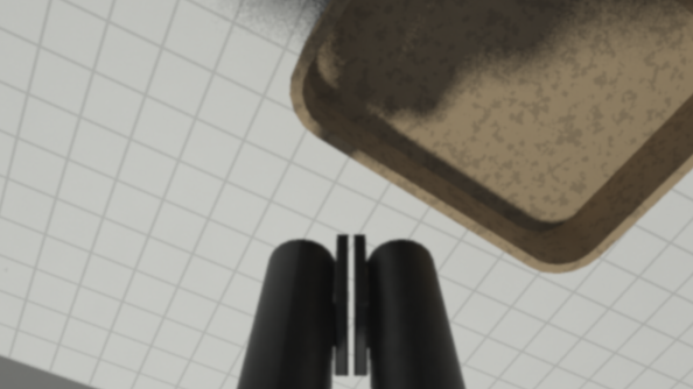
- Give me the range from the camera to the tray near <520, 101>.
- 14.4 centimeters
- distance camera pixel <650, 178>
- 14.0 centimeters
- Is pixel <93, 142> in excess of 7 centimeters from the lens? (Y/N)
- Y
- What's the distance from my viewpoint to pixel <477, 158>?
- 15.2 centimeters
